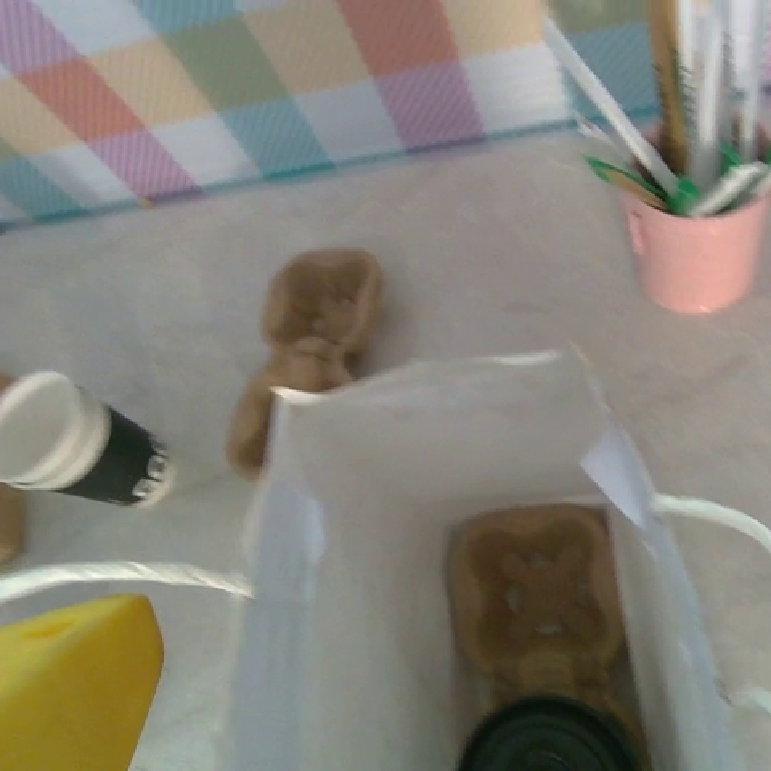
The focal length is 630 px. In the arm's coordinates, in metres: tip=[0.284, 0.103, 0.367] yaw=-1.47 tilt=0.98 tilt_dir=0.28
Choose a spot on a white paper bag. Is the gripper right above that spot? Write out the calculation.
White paper bag: pixel (278, 529)
Spot straight below the gripper: (612, 699)
Offset right in the image ≈ -0.097 m
Offset up in the image ≈ 0.050 m
Image right, in the arm's axes = (cos(yaw), sin(yaw)) = (cos(-1.47), sin(-1.47)) = (0.101, -0.995)
Image up, in the arm's axes = (-sin(yaw), cos(yaw)) = (0.995, 0.101)
Move = offset right × image right + offset up × image up = -0.097 × (0.101, -0.995) + 0.050 × (0.995, 0.101) = (0.040, 0.102) m
New position = tip + move = (0.284, 0.103) + (0.040, 0.102) = (0.324, 0.205) m
Distance to move = √(0.040² + 0.102²) = 0.110 m
Lined up (within 0.02 m)? 0.110 ≥ 0.02, so no
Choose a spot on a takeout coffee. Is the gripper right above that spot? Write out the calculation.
Takeout coffee: pixel (550, 742)
Spot straight below the gripper: (612, 699)
Offset right in the image ≈ -0.025 m
Offset up in the image ≈ -0.021 m
Image right, in the arm's axes = (cos(yaw), sin(yaw)) = (cos(-1.47), sin(-1.47)) = (0.101, -0.995)
Image up, in the arm's axes = (-sin(yaw), cos(yaw)) = (0.995, 0.101)
Move = offset right × image right + offset up × image up = -0.025 × (0.101, -0.995) + (-0.021) × (0.995, 0.101) = (-0.023, 0.023) m
New position = tip + move = (0.284, 0.103) + (-0.023, 0.023) = (0.261, 0.126) m
Distance to move = √((-0.023)² + 0.023²) = 0.033 m
Lined up (within 0.02 m)? 0.033 ≥ 0.02, so no
